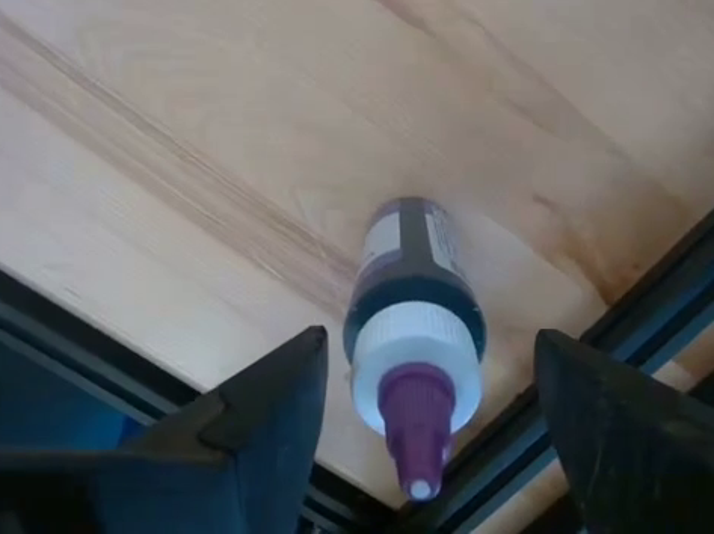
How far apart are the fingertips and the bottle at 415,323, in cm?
The bottle at 415,323 is 2.1 cm away.
